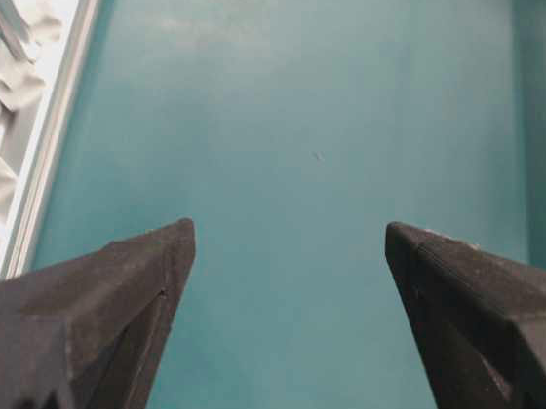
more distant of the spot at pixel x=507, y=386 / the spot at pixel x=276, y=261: The spot at pixel x=276, y=261.
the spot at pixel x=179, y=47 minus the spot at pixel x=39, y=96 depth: 2.0 in.
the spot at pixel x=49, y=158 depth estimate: 10.9 in.
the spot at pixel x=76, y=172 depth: 11.4 in.
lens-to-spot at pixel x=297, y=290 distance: 10.7 in.
